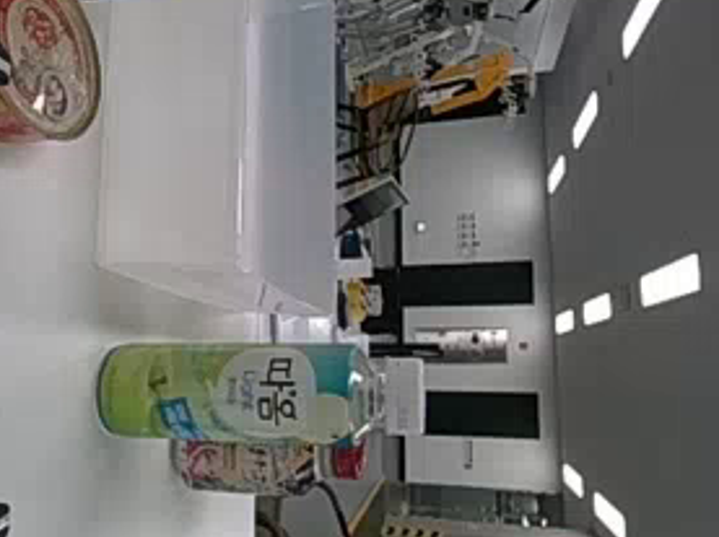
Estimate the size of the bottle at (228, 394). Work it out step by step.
Real size ~ 15.3 cm
Endpoints: (99, 394), (380, 394)
Apparent size = 380 - 99 = 281 px
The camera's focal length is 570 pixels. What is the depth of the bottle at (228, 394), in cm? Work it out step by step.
Distance = focal length * real size / apparent size = 570 * 15.3 / 281 = 31.0 cm
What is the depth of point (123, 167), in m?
0.319
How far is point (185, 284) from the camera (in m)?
0.365
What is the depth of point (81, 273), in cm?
30.5
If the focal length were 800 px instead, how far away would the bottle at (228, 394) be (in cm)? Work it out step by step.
Distance = focal length * real size / apparent size = 800 * 15.3 / 281 = 43.6 cm
